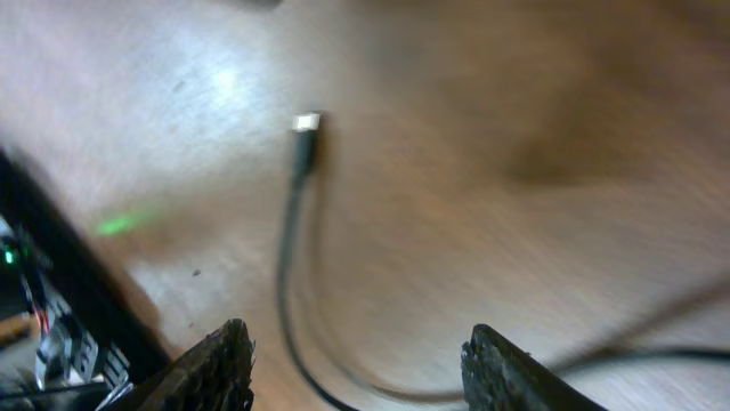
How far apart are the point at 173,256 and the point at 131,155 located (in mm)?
66

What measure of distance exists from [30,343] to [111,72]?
246 millimetres

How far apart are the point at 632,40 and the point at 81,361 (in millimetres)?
365

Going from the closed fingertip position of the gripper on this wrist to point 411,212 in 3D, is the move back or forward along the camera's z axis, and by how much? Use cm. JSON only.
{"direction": "forward", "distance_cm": 4.5}

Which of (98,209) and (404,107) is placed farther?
(98,209)

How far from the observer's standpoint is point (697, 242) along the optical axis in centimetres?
9.9

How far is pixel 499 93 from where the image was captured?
0.374 ft

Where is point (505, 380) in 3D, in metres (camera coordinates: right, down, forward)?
(0.028, 0.034, 0.072)

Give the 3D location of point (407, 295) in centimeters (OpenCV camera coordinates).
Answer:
(1.9, 3.7, 15.0)

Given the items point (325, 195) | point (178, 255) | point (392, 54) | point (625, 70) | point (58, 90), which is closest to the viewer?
point (625, 70)

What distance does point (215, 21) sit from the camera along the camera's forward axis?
0.534 ft

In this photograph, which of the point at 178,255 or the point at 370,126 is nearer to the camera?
the point at 370,126

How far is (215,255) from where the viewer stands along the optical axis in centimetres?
20.8

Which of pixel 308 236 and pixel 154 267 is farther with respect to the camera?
pixel 154 267

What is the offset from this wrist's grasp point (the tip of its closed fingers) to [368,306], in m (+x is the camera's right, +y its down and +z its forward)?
(0.003, 0.010, 0.067)

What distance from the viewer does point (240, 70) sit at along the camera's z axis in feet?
0.535

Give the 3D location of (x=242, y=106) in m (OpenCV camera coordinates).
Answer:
(-0.054, -0.044, 0.168)

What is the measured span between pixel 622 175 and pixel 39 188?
1.305ft

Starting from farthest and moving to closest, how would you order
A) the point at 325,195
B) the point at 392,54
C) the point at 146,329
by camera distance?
the point at 146,329 → the point at 325,195 → the point at 392,54

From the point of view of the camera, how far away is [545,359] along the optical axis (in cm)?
12.9

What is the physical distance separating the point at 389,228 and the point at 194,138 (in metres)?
0.115

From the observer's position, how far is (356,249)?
0.157 meters

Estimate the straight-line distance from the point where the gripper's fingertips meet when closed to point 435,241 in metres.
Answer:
0.055

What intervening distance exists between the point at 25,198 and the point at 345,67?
331 mm

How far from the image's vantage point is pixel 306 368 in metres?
0.195

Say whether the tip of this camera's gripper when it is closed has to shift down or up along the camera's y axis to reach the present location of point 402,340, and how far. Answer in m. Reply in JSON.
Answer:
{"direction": "down", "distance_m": 0.024}

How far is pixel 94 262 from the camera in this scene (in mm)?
292
